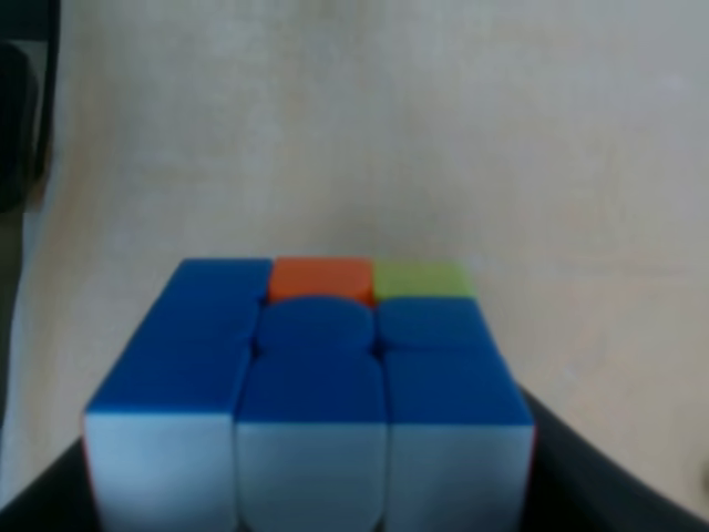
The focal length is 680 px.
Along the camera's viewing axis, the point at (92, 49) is 41.1 centimetres out.
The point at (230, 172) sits 40.4 centimetres from the camera.
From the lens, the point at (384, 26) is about 47.2 centimetres away.
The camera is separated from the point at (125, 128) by 40.1 centimetres.
